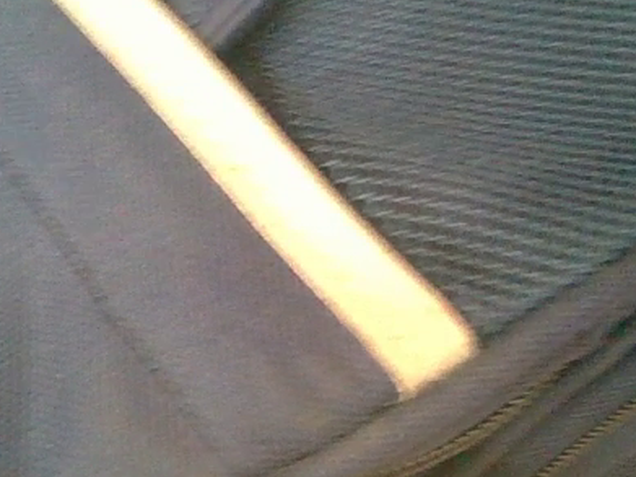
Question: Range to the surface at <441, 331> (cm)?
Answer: 8.3 cm

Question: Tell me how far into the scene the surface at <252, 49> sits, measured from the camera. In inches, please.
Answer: 3.9 in

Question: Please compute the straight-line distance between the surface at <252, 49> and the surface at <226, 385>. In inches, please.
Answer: 1.9 in

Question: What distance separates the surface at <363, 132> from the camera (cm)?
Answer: 9.2 cm

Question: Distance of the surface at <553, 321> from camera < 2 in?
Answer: no

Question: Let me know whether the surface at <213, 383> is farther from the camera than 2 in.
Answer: yes

